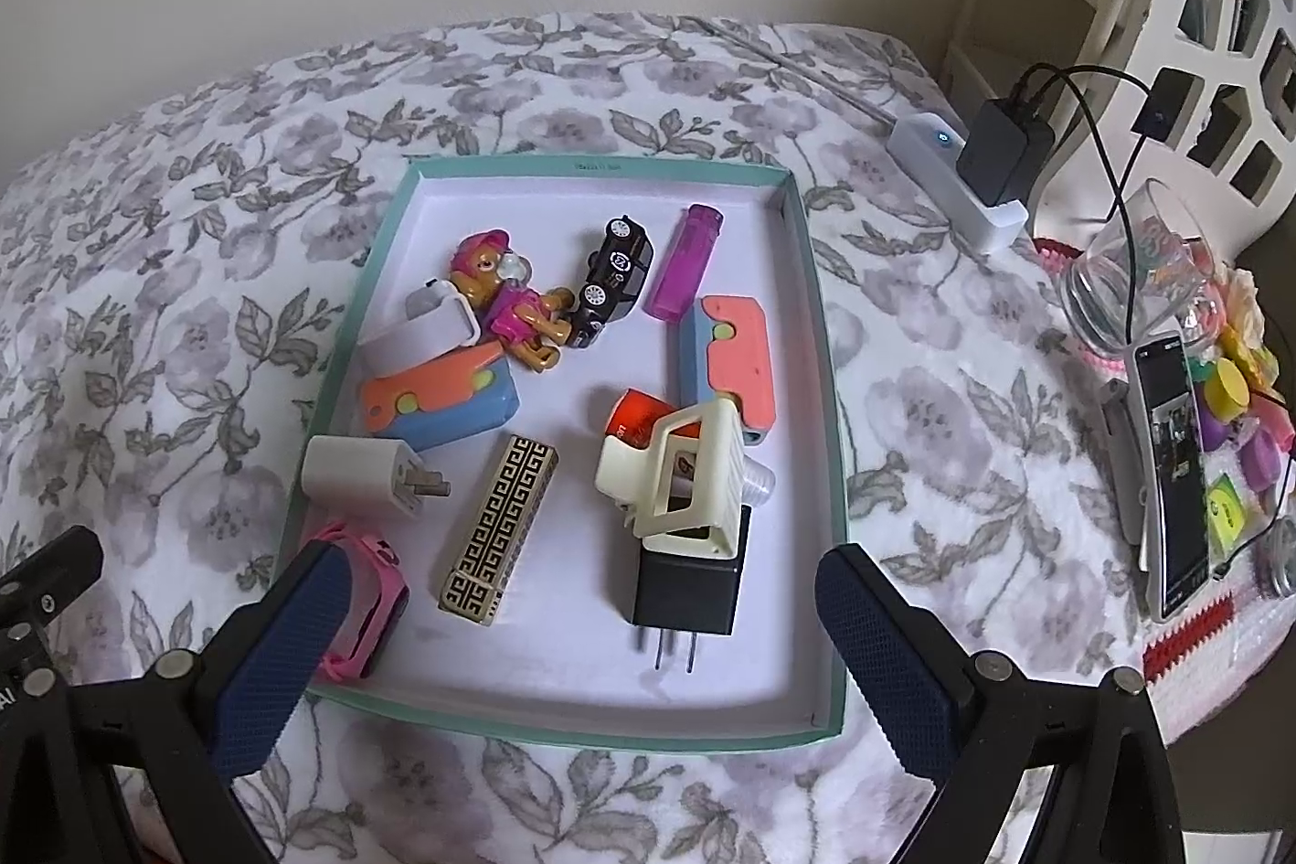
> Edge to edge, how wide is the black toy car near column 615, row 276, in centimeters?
2.7 cm.
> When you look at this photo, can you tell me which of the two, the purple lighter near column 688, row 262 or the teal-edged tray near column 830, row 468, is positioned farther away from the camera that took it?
The purple lighter.
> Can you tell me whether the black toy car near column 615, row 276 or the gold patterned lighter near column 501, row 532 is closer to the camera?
The gold patterned lighter.
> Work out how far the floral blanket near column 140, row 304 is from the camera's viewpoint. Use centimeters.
32.4 cm.
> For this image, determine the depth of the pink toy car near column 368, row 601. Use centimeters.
20.8 cm.
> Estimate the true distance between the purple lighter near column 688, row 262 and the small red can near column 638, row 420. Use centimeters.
10.3 cm.
